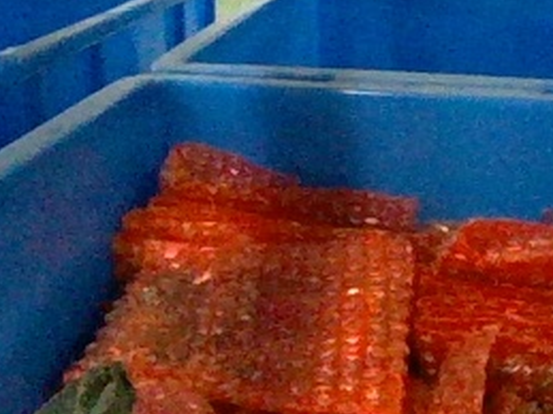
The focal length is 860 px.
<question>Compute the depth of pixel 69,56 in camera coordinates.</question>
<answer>around 626mm</answer>
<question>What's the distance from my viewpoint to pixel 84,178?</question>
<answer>around 413mm</answer>
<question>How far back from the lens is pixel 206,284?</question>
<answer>around 401mm</answer>
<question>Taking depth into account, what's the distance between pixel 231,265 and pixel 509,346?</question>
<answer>around 134mm</answer>
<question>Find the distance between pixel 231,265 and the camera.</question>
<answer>around 410mm</answer>
